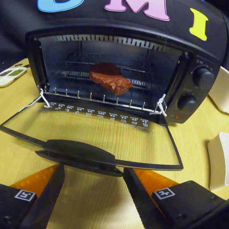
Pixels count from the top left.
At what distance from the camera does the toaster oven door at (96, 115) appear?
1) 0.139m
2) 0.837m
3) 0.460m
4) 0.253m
4)

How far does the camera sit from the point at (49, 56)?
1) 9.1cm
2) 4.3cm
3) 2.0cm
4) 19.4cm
4)

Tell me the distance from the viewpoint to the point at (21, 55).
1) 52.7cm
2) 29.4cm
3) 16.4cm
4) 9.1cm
1)

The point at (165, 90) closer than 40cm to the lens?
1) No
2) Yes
2)

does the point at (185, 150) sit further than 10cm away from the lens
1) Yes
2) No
1)

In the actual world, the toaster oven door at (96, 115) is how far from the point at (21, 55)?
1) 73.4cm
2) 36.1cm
1)

